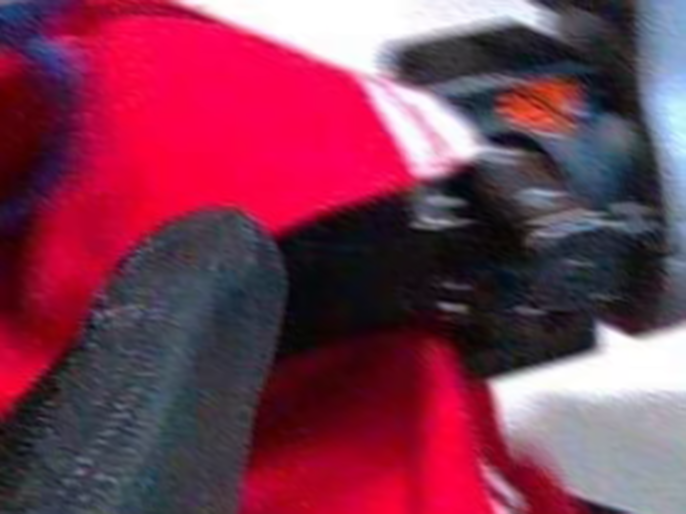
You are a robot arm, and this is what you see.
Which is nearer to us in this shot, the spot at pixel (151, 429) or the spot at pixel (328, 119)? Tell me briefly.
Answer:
The spot at pixel (151, 429) is closest.
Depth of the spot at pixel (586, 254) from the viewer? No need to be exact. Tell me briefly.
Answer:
Estimated at 0.15 m.
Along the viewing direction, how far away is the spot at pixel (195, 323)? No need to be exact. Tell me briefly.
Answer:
The camera is 0.08 m from the spot at pixel (195, 323).
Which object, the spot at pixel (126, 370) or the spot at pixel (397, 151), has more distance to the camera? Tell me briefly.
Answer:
The spot at pixel (397, 151) is the more distant one.
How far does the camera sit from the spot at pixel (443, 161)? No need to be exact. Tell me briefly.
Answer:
Depth: 0.14 m.
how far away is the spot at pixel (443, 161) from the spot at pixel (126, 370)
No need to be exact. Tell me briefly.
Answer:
Looks like 0.08 m.
